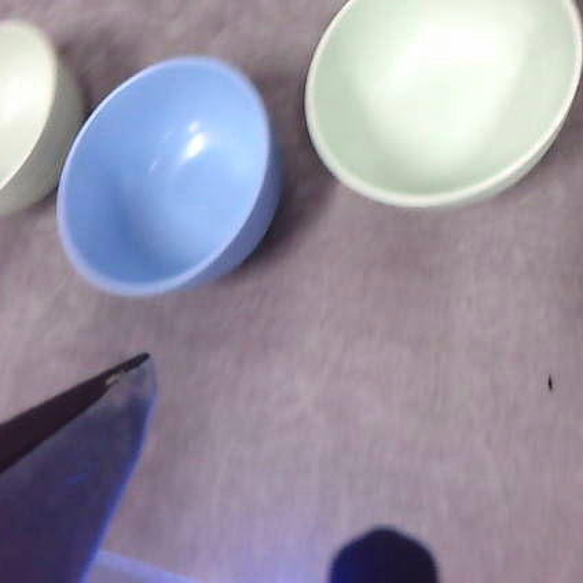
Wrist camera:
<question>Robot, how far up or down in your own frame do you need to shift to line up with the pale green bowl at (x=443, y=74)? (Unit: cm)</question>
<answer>3.8 cm up</answer>
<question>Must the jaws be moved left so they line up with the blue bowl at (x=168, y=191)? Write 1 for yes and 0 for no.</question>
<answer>1</answer>
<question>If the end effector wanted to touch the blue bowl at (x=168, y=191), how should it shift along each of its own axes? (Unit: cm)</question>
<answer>13.2 cm to the left; 3.7 cm down; 27.4 cm forward</answer>
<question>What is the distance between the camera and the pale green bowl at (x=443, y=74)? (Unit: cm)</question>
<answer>35.9 cm</answer>
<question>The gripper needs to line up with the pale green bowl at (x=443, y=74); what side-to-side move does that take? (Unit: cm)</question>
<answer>4.1 cm to the right</answer>
